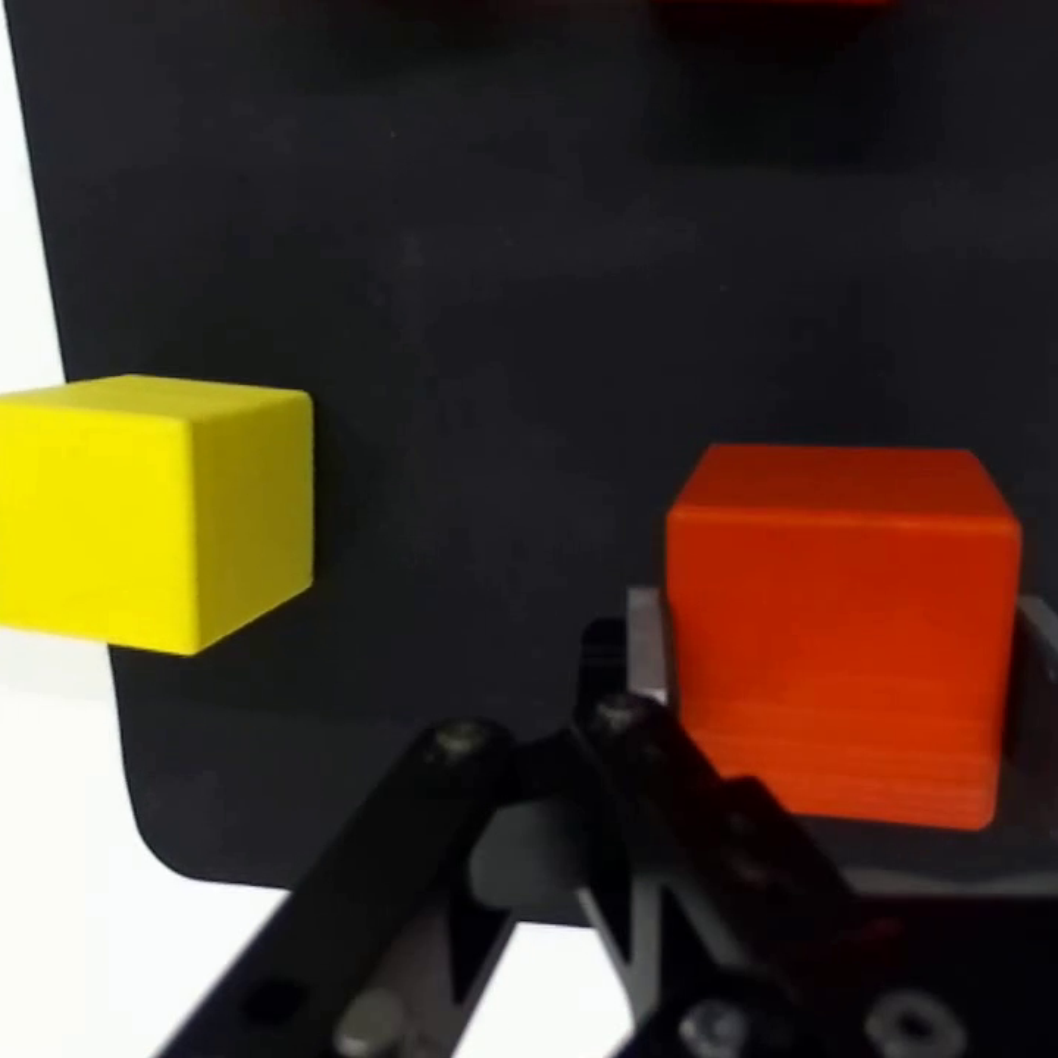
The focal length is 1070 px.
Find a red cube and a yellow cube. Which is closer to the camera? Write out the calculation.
Red cube: pixel (842, 663), depth: about 16.0 cm
Yellow cube: pixel (90, 513), depth: about 21.5 cm
Comparison: 16.0 < 21.5
Answer: red cube
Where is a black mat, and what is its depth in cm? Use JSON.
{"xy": [563, 324], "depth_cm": 24.1}
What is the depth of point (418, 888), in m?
0.098
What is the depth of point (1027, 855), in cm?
25.7
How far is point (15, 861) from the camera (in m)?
0.312
